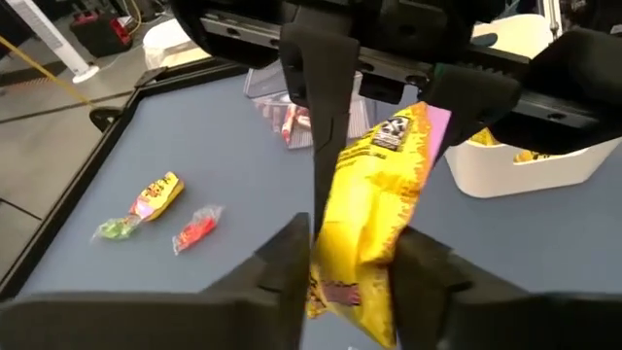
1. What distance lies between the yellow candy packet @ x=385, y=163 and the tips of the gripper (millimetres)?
31
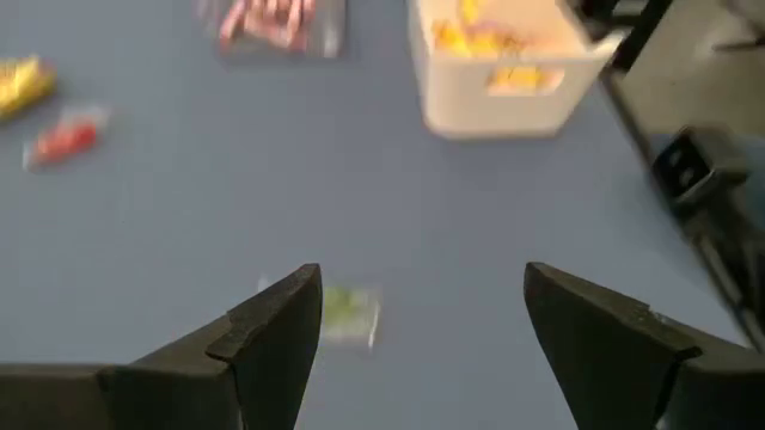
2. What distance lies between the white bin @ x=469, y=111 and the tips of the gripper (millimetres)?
224
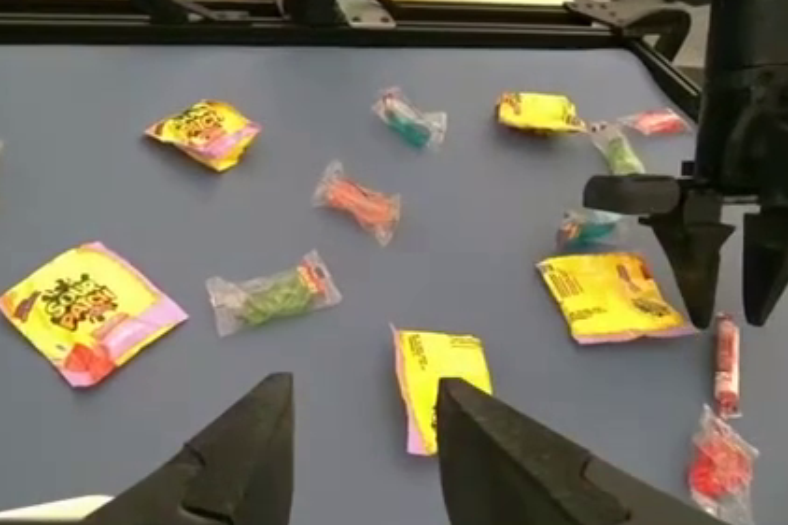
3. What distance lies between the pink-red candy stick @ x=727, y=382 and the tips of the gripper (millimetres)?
353
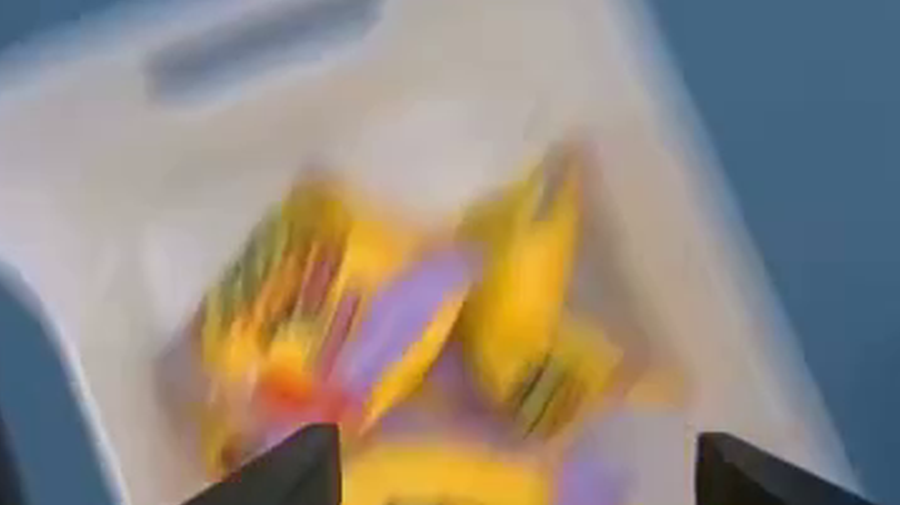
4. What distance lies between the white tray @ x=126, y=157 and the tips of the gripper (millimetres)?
140
